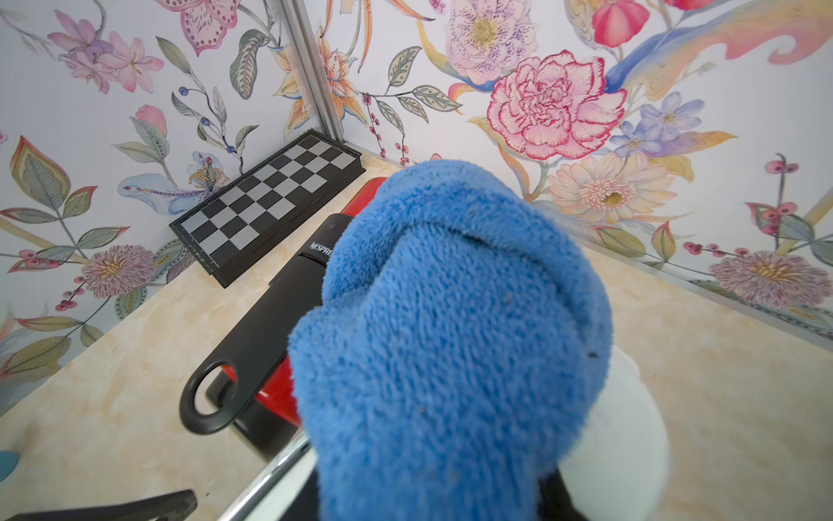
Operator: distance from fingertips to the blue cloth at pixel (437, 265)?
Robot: 5.6 centimeters
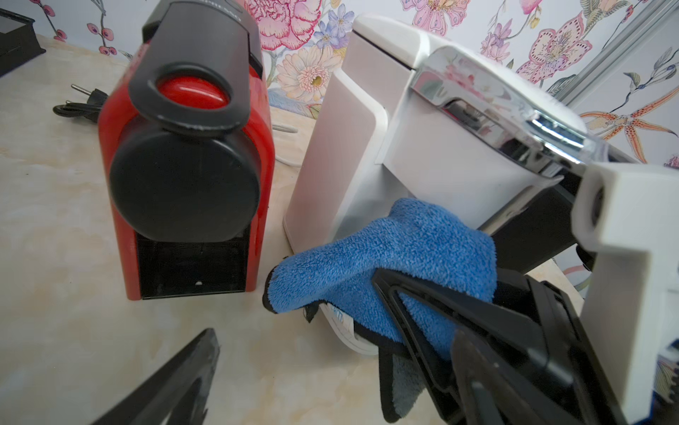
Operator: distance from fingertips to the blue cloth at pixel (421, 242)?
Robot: 6.0 centimeters
